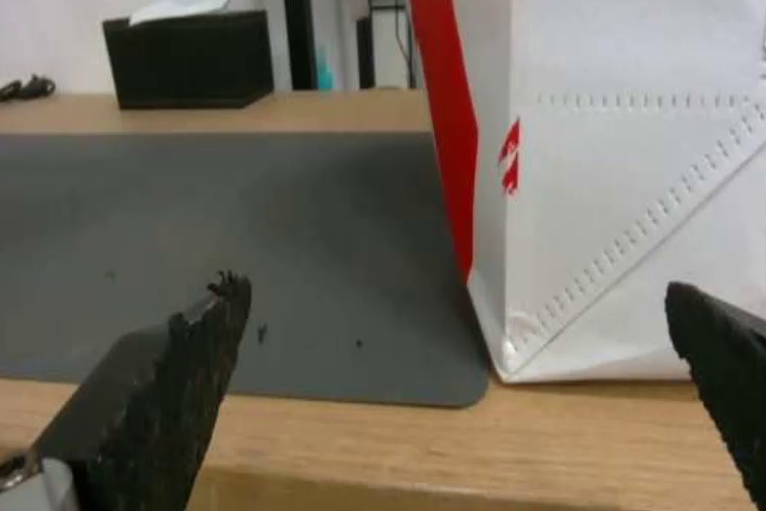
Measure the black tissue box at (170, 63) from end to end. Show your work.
Real size ≈ 22.8 cm
Edges: (111, 67), (270, 57)
Size in the image = √((270 − 111)² + (67 − 57)²) = 159 px
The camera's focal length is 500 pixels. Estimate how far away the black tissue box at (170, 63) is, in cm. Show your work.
Distance from the camera = focal length × real size / size in the image = 500 × 22.8 / 159 = 71.7 cm
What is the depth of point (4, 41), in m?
0.862
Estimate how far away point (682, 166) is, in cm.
21.9
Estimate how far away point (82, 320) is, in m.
0.309
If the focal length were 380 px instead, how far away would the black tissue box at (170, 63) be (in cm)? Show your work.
Distance from the camera = focal length × real size / size in the image = 380 × 22.8 / 159 = 54.5 cm
